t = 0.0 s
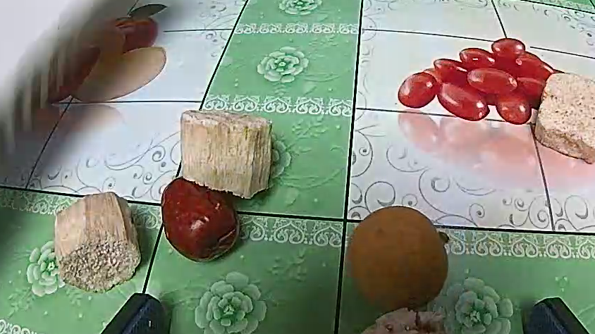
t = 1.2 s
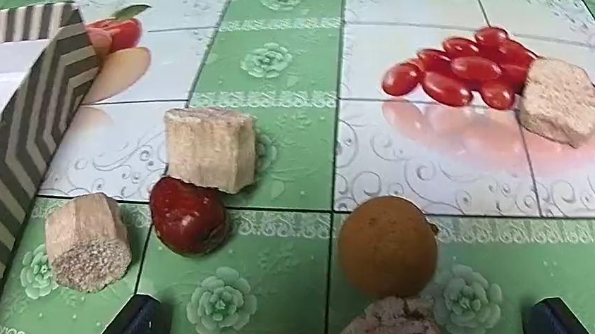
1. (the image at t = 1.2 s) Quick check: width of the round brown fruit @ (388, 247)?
2.6 centimeters
